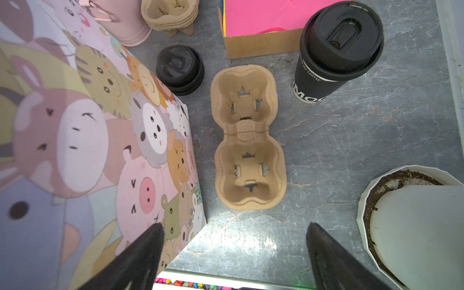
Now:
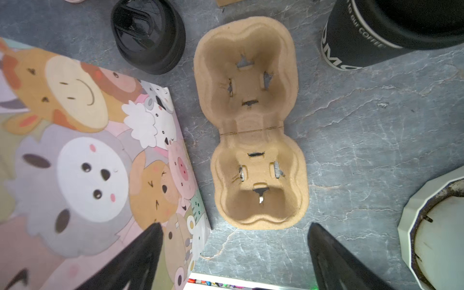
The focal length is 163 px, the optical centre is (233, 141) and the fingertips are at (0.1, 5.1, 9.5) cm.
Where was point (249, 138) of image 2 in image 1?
[245, 137]
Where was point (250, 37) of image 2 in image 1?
[248, 75]
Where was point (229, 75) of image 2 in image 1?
[232, 99]
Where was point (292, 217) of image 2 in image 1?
[274, 198]
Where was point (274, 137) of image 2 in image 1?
[262, 138]
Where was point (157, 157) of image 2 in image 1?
[180, 139]
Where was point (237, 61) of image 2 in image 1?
[238, 91]
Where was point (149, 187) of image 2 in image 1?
[175, 152]
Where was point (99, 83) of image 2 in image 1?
[156, 84]
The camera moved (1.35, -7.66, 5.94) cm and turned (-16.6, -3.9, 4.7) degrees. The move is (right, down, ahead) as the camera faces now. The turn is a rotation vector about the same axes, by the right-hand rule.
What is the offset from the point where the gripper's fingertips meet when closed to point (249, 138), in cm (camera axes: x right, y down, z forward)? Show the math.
Match in image 1: (245, 137)
Lens distortion: small
Without the rotation = (245, 137) rotated by (16.6, 3.9, -4.7) degrees = (255, 86)
Disparity in y = 86 - 138 = -52 px
Pixels from centre = 86 - 141 = -55 px
Depth = (focal length · move down - pixels from centre · move ahead) / disparity = (163 · (-7.66) - (-55) · 5.94) / (-52) = (-1248.58 - (-326.7)) / (-52) = -921.88 / (-52) = 17.7 cm
Right of the camera = (x - centre x) · depth / focal length = (249 - 233) · 17.7 / 163 = 1.7 cm
Down from the camera = (y - centre y) · depth / focal length = (138 - 141) · 17.7 / 163 = -0.3 cm
Offset = (right, down, depth) - fingertips = (1.7, -0.3, 17.7) - (0.1, 5.1, 9.5) = (1.6, -5.4, 8.2) cm
Would closing now pinch that exact spot? no
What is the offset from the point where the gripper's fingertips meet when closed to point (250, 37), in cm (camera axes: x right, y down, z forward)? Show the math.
Match in image 1: (248, 75)
Lens distortion: small
Without the rotation = (248, 75) rotated by (16.6, 3.9, -4.7) degrees = (254, 8)
Disparity in y = 8 - 37 = -29 px
Pixels from centre = 8 - 141 = -133 px
Depth = (focal length · move down - pixels from centre · move ahead) / disparity = (163 · (-7.66) - (-133) · 5.94) / (-29) = (-1248.58 - (-790.02)) / (-29) = -458.56 / (-29) = 15.8 cm
Right of the camera ≈ 1.6 cm
Down from the camera ≈ -9.3 cm
Offset = (right, down, depth) - fingertips = (1.6, -9.3, 15.8) - (0.1, 5.1, 9.5) = (1.5, -14.4, 6.3) cm
Would closing now pinch that exact spot? no
